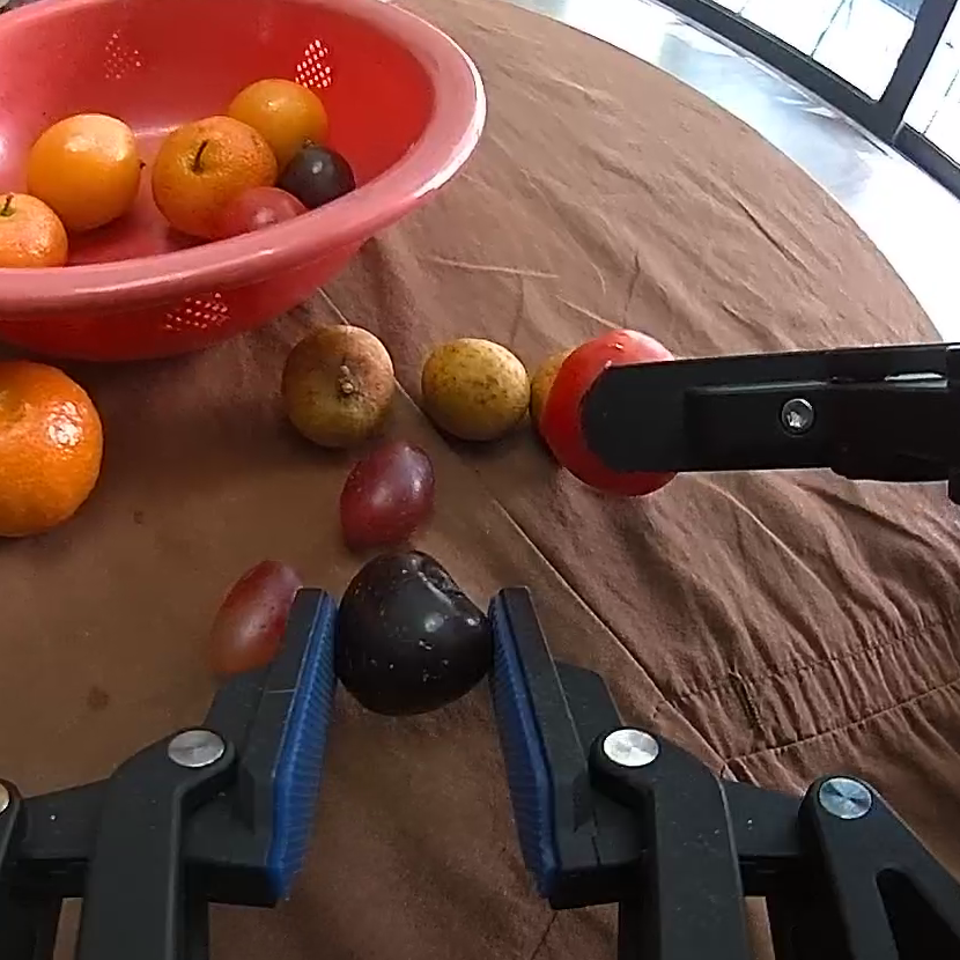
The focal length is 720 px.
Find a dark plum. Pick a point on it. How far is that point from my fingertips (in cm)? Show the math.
Where the fingertips would meet: pixel (409, 618), depth ≈ 13.1 cm
Dark plum: pixel (410, 632), depth ≈ 11.1 cm
Ahead = object depth - fingertip depth = 11.1 - 13.1 = -2.0 cm
Right of the fingertips ≈ 0.0 cm
Down from the fingertips ≈ -0.3 cm
Total distance = √(ahead² + right² + down²) = √((-2.0)² + 0.0² + (-0.3)²) = 2.0 cm
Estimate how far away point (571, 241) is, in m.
0.24
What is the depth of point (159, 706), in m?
0.13
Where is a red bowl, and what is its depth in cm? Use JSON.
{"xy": [153, 52], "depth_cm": 23.8}
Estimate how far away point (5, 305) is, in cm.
11.6
